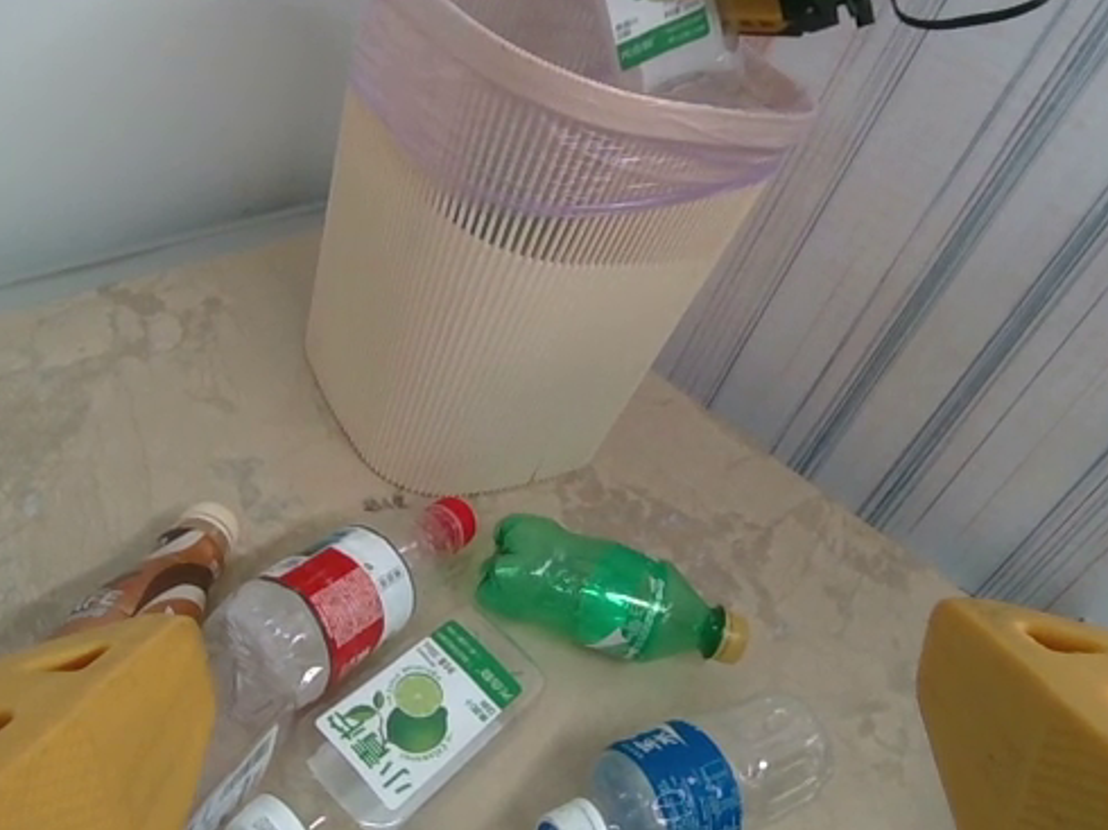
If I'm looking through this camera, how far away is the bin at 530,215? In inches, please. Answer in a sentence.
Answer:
The estimated depth of the bin at 530,215 from the camera is 17.6 in.
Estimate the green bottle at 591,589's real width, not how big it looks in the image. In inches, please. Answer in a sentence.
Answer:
From the image, the width of the green bottle at 591,589 is estimated at 2.3 in.
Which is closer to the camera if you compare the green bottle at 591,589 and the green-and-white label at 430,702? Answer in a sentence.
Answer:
When the green bottle at 591,589 and the green-and-white label at 430,702 are compared by distance to the camera, the closer is the green-and-white label.
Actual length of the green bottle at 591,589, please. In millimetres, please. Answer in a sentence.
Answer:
The real-world length of the green bottle at 591,589 comes to approximately 158 mm.
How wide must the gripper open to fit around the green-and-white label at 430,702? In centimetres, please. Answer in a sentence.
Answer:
Edge to edge, the green-and-white label at 430,702 spans 5.1 cm.
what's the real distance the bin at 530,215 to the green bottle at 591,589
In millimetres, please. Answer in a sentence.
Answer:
As the crow flies, the bin at 530,215 to the green bottle at 591,589 is 213 mm.
